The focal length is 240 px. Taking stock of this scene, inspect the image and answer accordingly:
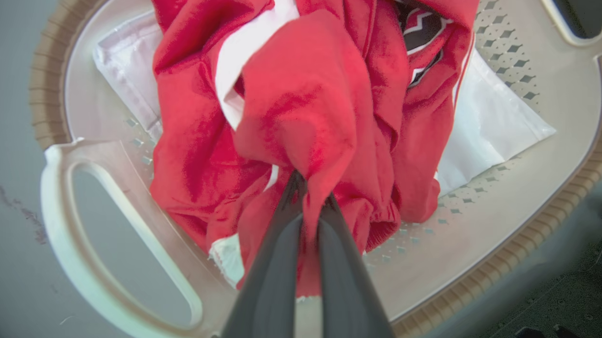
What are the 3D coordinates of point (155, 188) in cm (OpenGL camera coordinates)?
(-7.9, -1.0, -12.5)

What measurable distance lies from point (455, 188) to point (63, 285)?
417 mm

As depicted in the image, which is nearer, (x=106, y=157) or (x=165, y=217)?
(x=106, y=157)

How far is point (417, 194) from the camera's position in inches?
6.11

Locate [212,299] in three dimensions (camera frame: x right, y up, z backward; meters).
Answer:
(-0.052, -0.077, -0.138)

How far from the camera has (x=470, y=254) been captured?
0.138m

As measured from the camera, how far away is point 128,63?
12.3 cm

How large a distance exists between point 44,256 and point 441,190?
1.359 ft

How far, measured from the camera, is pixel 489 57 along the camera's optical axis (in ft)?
0.599

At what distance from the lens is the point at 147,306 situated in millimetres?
102

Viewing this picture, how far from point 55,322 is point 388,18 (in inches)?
17.62

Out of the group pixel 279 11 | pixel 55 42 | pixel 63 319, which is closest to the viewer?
pixel 55 42

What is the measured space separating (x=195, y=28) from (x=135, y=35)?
38mm

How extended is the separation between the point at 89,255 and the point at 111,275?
12mm

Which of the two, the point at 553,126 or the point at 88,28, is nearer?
the point at 88,28

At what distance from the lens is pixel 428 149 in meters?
0.147

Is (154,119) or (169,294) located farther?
(154,119)

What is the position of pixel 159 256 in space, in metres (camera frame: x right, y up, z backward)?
(-0.075, -0.046, -0.123)

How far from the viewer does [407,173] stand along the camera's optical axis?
5.82 inches

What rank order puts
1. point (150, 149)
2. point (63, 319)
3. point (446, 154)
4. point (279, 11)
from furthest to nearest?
point (63, 319) → point (446, 154) → point (150, 149) → point (279, 11)

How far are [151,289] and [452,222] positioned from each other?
0.190 m

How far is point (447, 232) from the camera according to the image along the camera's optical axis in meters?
0.164

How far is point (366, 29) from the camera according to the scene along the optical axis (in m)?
0.134
